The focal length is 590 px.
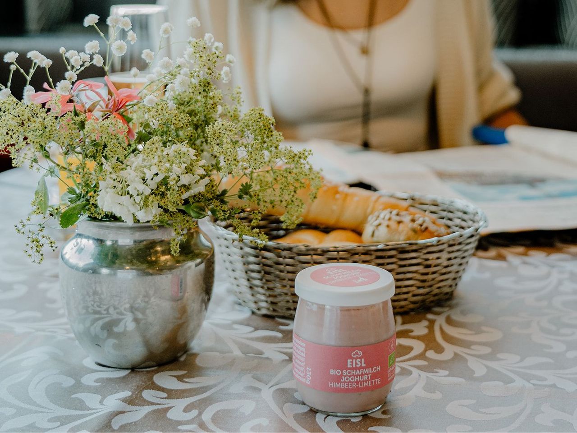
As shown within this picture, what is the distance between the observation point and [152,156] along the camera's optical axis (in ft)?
1.36

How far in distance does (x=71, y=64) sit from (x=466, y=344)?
1.36 feet

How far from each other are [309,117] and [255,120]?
3.29ft

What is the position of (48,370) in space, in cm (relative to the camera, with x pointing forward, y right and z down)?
(49, -20, 13)

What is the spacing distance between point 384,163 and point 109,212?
27.4 inches

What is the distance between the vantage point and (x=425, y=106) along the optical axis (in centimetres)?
154

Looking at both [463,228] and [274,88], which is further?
[274,88]

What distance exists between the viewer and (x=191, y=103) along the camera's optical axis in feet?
1.54

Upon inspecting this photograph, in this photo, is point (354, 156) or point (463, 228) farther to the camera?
point (354, 156)

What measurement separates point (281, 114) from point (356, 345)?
3.73 ft

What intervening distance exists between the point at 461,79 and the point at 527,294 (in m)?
0.95

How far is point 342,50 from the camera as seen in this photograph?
1.40 meters

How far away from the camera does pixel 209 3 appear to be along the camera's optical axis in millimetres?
1465

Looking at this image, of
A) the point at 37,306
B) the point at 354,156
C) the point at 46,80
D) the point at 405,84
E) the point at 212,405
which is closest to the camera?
the point at 212,405

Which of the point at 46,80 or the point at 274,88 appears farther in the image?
the point at 46,80

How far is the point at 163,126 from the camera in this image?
17.7 inches

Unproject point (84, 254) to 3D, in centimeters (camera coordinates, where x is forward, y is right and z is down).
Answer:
(46, -16, 3)

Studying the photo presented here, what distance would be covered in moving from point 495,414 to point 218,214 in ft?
0.82

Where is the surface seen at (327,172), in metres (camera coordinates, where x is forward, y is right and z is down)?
(0.96, 0.06, -0.07)

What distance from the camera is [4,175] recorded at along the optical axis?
3.51ft

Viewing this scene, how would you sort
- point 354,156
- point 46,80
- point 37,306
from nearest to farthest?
point 37,306
point 354,156
point 46,80

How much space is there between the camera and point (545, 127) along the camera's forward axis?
1.87 m

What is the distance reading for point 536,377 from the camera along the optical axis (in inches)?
18.8
